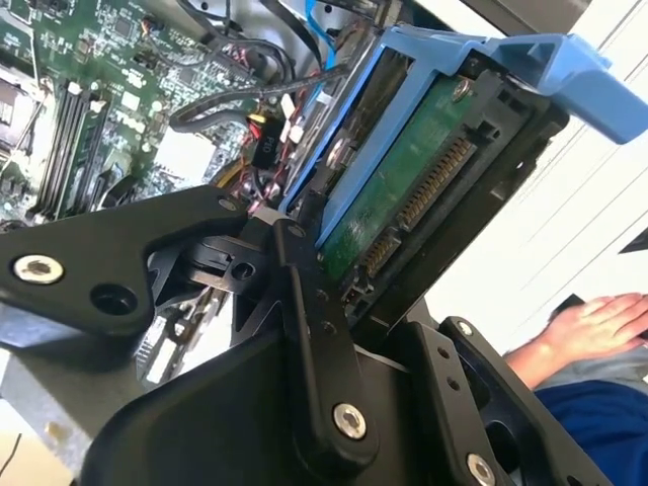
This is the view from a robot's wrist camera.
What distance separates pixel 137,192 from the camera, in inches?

15.6 in

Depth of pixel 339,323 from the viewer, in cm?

8.6 cm

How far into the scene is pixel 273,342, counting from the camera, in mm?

82 mm

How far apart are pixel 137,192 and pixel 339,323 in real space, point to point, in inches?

14.5 in

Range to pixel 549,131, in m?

0.084 m

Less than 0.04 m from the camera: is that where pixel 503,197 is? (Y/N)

N

